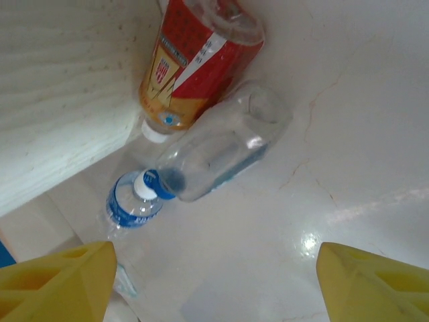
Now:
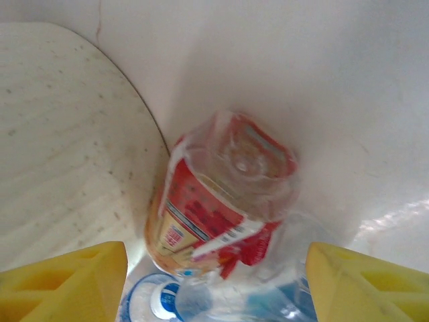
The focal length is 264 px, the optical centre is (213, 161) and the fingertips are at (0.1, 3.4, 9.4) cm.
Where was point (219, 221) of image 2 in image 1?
[195, 41]
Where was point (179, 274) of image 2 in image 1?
[162, 122]
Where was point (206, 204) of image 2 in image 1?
[187, 26]
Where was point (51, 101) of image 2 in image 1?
out of view
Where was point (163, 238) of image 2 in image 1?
[153, 78]
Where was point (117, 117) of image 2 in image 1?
out of view
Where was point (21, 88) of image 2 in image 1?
out of view
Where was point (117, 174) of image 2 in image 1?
[124, 32]
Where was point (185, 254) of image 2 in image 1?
[168, 90]
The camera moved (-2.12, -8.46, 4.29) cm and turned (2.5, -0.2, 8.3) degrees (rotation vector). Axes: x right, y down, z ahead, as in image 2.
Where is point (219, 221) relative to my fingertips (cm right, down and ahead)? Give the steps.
Match in image 1: (195, 41)
Lens distortion: small
Without the rotation = (195, 41) rotated by (-2.5, 0.2, -8.3) degrees = (180, 58)
Disparity in y = 58 - 221 = -163 px
Pixels from centre = 58 - 161 = -103 px
Depth = (focal length * move down - pixels from centre * move ahead) / disparity = (264 * (-8.46) - (-103) * 4.29) / (-163) = (-2233.44 - (-441.87)) / (-163) = -1791.57 / (-163) = 11.0 cm
Right of the camera = (x - centre x) * depth / focal length = (219 - 213) * 11.0 / 264 = 0.2 cm
Down from the camera = (y - centre y) * depth / focal length = (221 - 161) * 11.0 / 264 = 2.5 cm
Offset = (right, down, depth) - fingertips = (0.2, 2.5, 11.0) - (0.1, 3.4, 9.4) = (0.1, -0.9, 1.6) cm
Between the fingers? no
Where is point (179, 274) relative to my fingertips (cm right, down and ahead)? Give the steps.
Match in image 1: (162, 122)
Lens distortion: small
Without the rotation = (162, 122) rotated by (-2.5, 0.2, -8.3) degrees = (159, 141)
Disparity in y = 141 - 274 = -133 px
Pixels from centre = 141 - 161 = -20 px
Depth = (focal length * move down - pixels from centre * move ahead) / disparity = (264 * (-8.46) - (-20) * 4.29) / (-133) = (-2233.44 - (-85.8)) / (-133) = -2147.64 / (-133) = 16.1 cm
Right of the camera = (x - centre x) * depth / focal length = (179 - 213) * 16.1 / 264 = -2.1 cm
Down from the camera = (y - centre y) * depth / focal length = (274 - 161) * 16.1 / 264 = 6.9 cm
Offset = (right, down, depth) - fingertips = (-2.1, 6.9, 16.1) - (0.1, 3.4, 9.4) = (-2.2, 3.5, 6.7) cm
Between the fingers? no
